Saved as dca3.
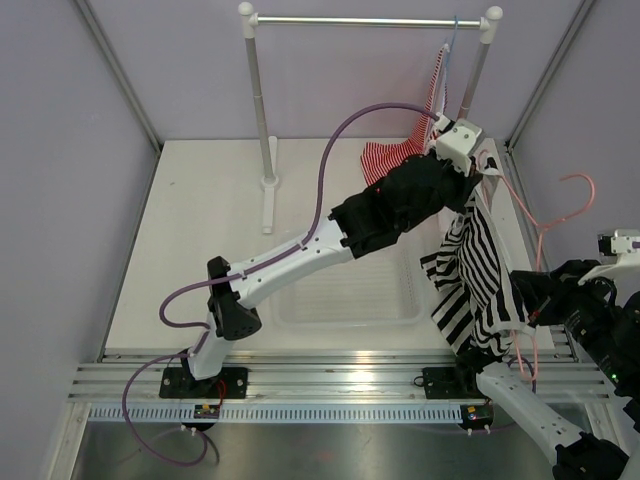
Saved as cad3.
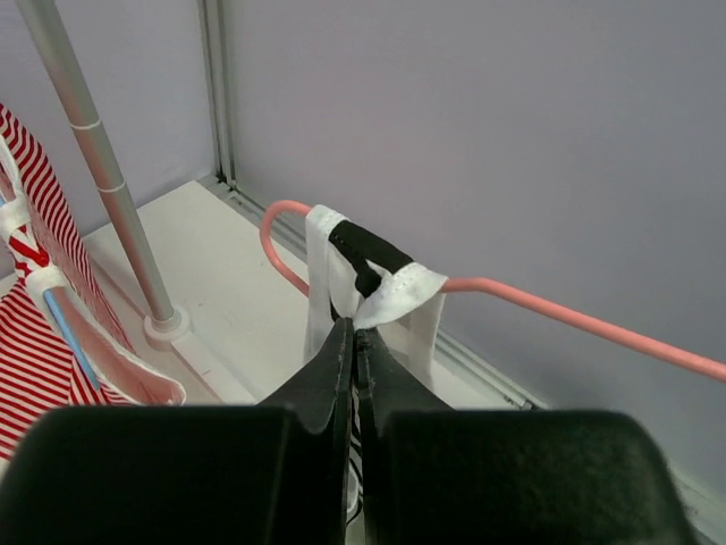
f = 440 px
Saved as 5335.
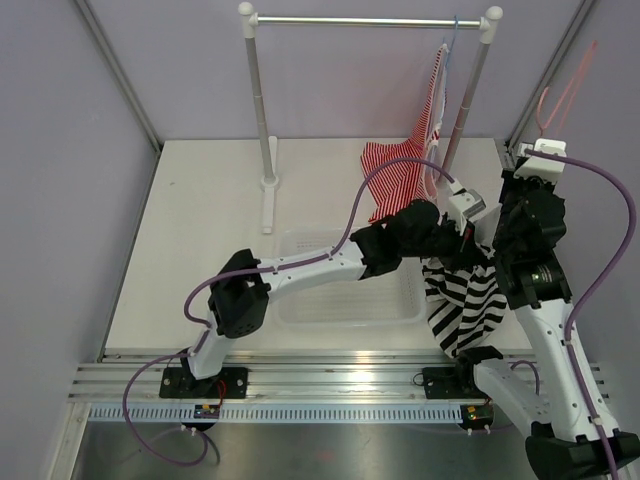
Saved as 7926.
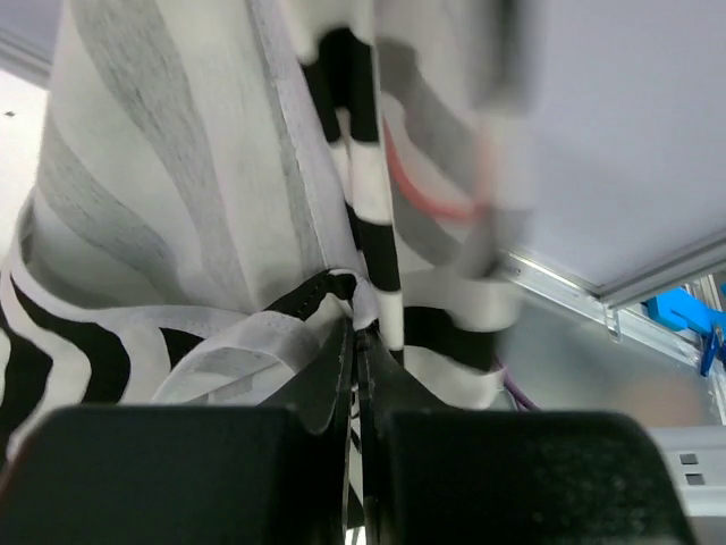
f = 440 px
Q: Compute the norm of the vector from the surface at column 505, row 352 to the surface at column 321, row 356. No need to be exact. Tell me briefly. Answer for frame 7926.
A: About 43 cm, straight-line.
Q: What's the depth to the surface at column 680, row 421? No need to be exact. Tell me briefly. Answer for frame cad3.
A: 52 cm or so.
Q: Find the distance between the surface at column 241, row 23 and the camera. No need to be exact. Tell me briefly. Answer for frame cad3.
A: Close to 59 cm.
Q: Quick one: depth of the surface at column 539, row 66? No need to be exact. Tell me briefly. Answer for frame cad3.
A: Around 40 cm.
